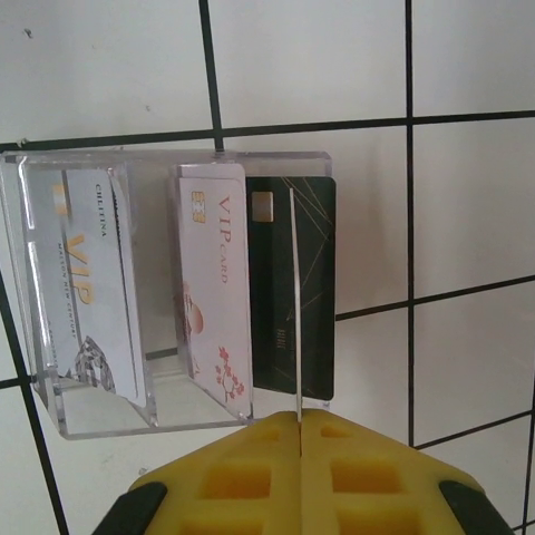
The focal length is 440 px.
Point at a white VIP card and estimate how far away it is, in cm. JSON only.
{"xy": [217, 290], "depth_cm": 16.2}
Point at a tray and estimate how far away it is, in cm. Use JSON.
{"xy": [17, 223], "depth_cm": 18.2}
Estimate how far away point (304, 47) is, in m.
0.203
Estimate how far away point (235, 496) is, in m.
0.066
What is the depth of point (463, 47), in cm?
22.8
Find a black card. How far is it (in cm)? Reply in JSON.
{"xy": [274, 290], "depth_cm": 16.8}
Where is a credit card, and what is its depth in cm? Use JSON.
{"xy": [295, 300], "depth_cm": 16.1}
